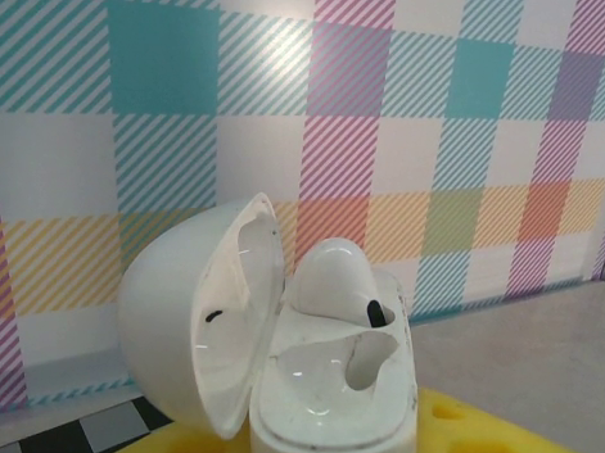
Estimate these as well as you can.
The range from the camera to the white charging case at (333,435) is 5.3 centimetres.
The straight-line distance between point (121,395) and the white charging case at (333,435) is 50.2 centimetres.
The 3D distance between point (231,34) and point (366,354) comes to 42.3 centimetres.
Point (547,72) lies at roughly 61.5 centimetres from the camera.
